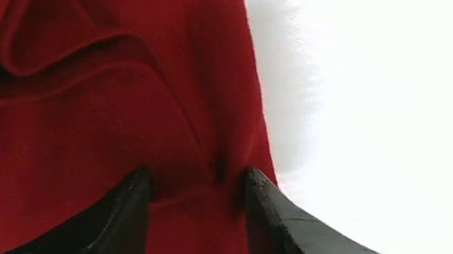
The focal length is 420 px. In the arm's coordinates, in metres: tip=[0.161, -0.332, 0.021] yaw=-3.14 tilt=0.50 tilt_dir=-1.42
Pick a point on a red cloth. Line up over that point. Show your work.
Red cloth: pixel (47, 38)
Where the gripper would land: (195, 180)
Offset right in the image ~ -0.043 m
Offset up in the image ~ 0.051 m
Image right, in the arm's axes = (cos(yaw), sin(yaw)) = (cos(-3.14), sin(-3.14)) = (-1.000, -0.002)
Image up, in the arm's axes = (-sin(yaw), cos(yaw)) = (0.002, -1.000)
Move = offset right * image right + offset up * image up = -0.043 * (-1.000, -0.002) + 0.051 * (0.002, -1.000) = (0.043, -0.051) m
Target = tip + move = (0.161, -0.332) + (0.043, -0.051) = (0.204, -0.383) m
Length of the move = sqrt(0.043**2 + (-0.051)**2) = 0.067 m
Lined up before the move (within 0.02 m)? 0.067 >= 0.02, so no
